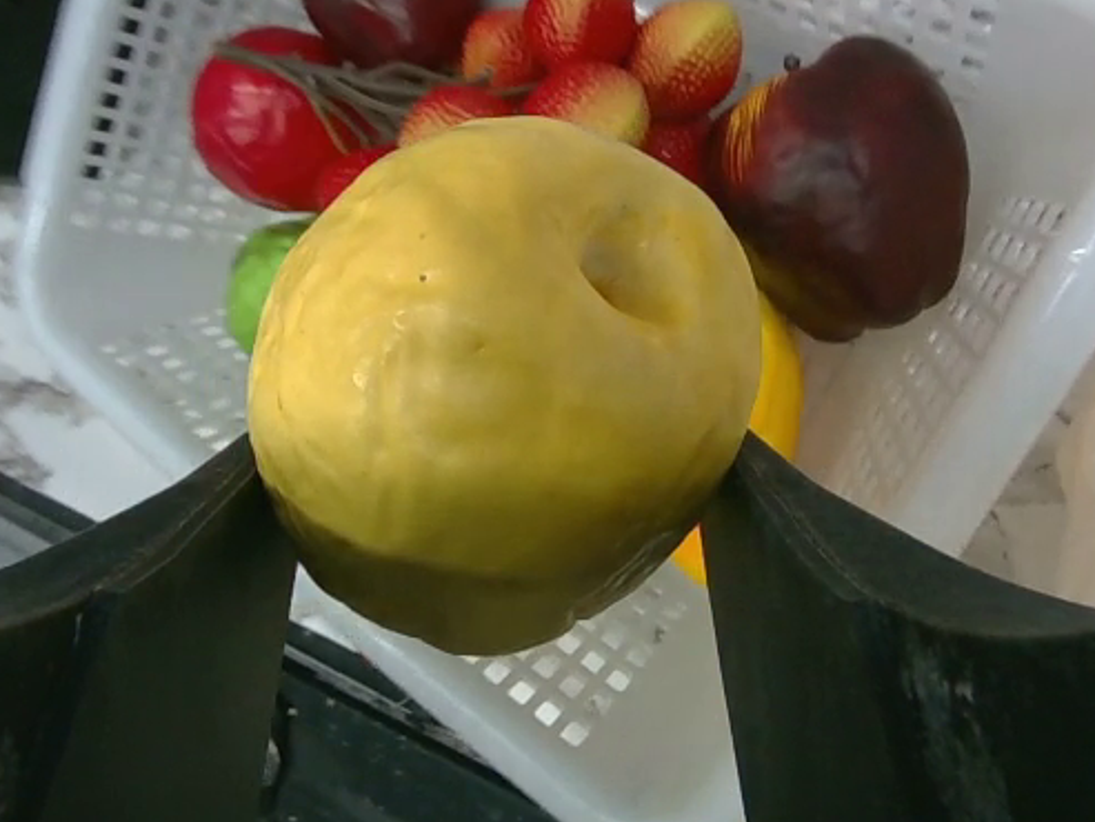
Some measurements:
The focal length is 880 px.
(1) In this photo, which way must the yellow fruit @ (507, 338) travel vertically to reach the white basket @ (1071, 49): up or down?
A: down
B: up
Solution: B: up
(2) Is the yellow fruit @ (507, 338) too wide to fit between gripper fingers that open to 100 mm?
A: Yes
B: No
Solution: B: No
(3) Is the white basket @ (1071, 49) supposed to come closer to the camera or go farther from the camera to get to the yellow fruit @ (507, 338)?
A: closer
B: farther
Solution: A: closer
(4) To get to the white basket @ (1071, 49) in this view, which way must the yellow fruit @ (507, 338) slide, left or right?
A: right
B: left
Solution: A: right
